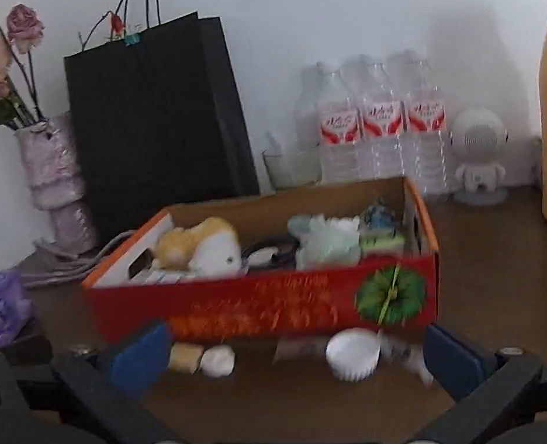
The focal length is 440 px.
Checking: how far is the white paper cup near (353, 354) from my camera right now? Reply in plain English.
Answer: From the lens, the white paper cup near (353, 354) is about 31.1 centimeters away.
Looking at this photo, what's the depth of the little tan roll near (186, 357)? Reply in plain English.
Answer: Along the camera's viewing axis, the little tan roll near (186, 357) is 35.5 centimeters out.
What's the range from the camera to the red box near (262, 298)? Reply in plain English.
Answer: The z-distance from the camera to the red box near (262, 298) is 34.9 centimeters.
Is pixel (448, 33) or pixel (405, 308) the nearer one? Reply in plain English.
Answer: Of pixel (405, 308) and pixel (448, 33), the one nearer the lens is pixel (405, 308).
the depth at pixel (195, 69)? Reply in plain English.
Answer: Relative to the camera, pixel (195, 69) sits at a depth of 53.8 centimeters.
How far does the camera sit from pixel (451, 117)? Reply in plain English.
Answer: Pixel (451, 117) lies at roughly 59.5 centimeters from the camera.
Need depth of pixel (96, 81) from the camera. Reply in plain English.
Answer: In camera coordinates, pixel (96, 81) has a depth of 58.4 centimeters.
